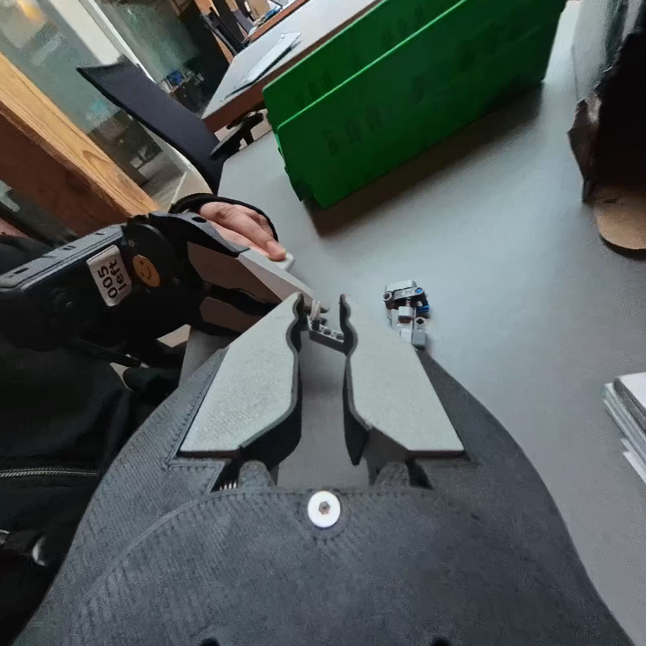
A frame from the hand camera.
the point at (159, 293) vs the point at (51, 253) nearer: point at (51, 253)
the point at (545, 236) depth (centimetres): 19.1
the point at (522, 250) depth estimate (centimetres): 19.2
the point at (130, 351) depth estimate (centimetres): 42.4
